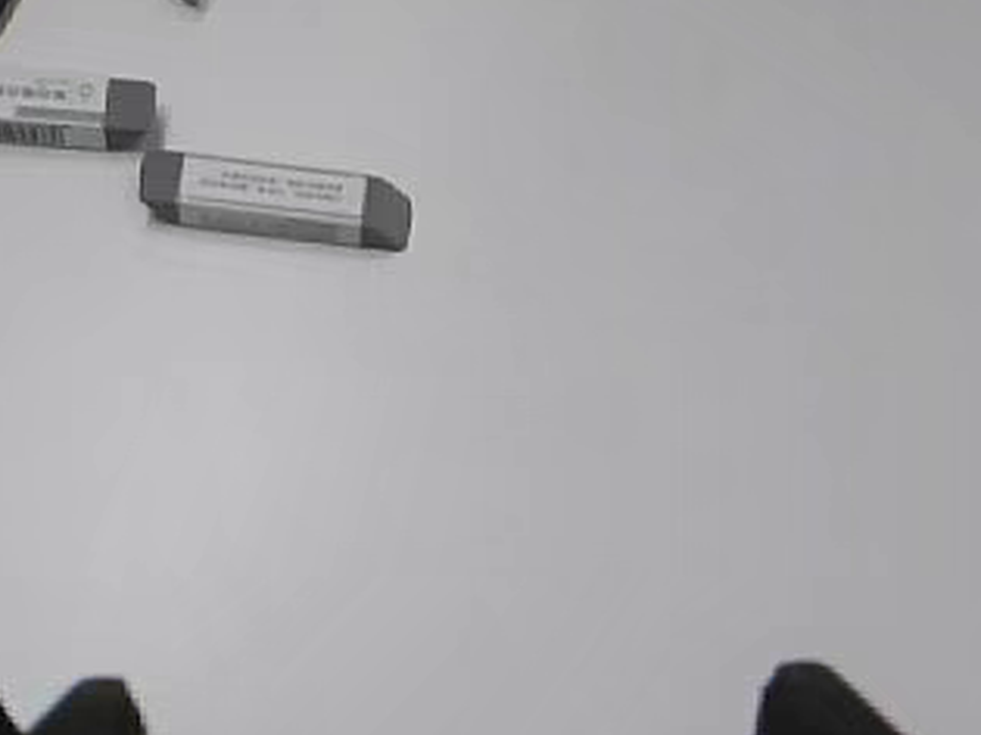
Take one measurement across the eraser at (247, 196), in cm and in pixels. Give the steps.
Real size ≈ 6.3 cm
Edge pixels: (143, 184), (408, 216)
Size in pixels = √((408 - 143)² + (216 - 184)²) = 267 px
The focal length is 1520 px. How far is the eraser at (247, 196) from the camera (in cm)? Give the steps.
Depth = focal length · real size / size in pixels = 1520 · 6.3 / 267 = 35.9 cm
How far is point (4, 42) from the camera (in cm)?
38.6
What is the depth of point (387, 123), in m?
0.39
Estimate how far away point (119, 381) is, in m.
0.35
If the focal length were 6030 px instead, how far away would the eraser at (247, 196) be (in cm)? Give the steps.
Depth = focal length · real size / size in pixels = 6030 · 6.3 / 267 = 142.3 cm
